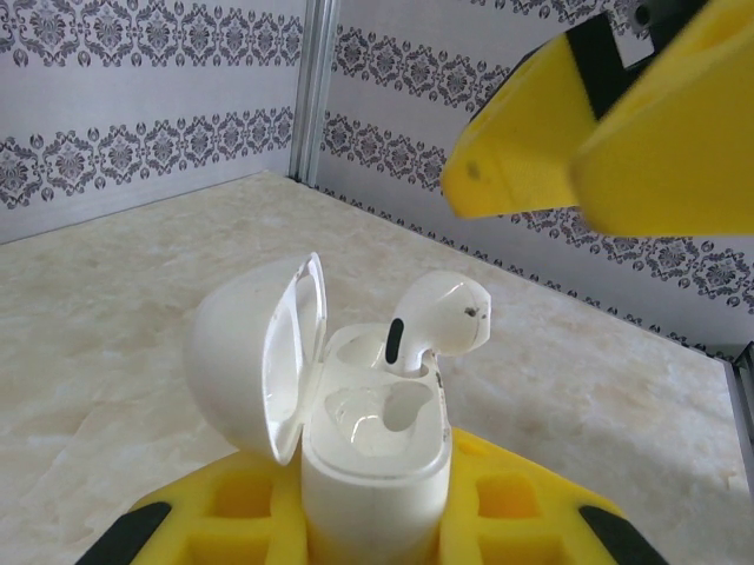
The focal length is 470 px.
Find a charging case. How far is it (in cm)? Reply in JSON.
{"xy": [268, 385], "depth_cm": 5.9}
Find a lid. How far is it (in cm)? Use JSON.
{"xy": [257, 332], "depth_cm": 6.0}
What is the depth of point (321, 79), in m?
0.760
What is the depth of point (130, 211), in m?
0.578
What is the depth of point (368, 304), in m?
0.508
